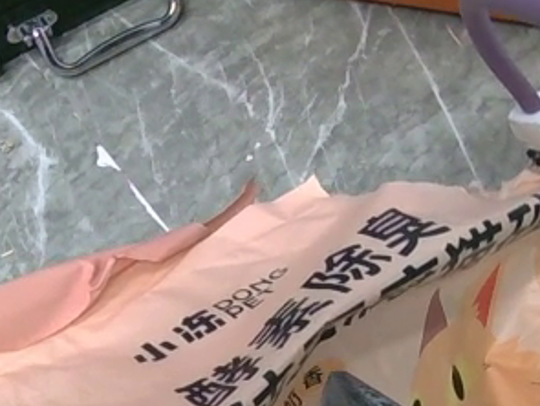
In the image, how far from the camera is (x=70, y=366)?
0.703ft

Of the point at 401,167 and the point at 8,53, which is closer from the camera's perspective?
the point at 401,167

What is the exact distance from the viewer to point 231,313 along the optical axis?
23.2cm

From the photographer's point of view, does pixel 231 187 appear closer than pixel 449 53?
Yes

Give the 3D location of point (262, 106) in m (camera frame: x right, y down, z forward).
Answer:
(-0.006, -0.060, 0.474)

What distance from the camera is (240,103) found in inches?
18.73

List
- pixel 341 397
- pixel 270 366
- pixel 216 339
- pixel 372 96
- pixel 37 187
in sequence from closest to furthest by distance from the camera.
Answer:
pixel 341 397
pixel 270 366
pixel 216 339
pixel 37 187
pixel 372 96

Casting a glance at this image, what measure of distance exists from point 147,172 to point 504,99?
0.23m

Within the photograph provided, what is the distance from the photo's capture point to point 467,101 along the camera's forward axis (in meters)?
0.48

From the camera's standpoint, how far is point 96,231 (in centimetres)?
42.5

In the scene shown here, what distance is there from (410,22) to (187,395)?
1.235ft

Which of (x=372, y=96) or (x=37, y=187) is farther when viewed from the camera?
(x=372, y=96)

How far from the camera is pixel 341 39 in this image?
504mm

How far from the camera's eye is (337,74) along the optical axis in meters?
0.49

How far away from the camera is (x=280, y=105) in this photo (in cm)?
47.5

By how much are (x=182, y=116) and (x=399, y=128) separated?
13.6 cm

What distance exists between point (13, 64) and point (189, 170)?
0.509 ft

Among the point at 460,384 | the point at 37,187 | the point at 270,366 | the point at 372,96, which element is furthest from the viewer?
the point at 372,96

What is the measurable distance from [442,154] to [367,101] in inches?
2.31

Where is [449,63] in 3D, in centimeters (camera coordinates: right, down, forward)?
(11.2, -8.8, 49.4)

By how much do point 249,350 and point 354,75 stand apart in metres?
0.31

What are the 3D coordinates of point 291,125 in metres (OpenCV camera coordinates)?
(0.012, -0.048, 0.467)

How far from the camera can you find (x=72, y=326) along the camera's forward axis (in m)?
0.24
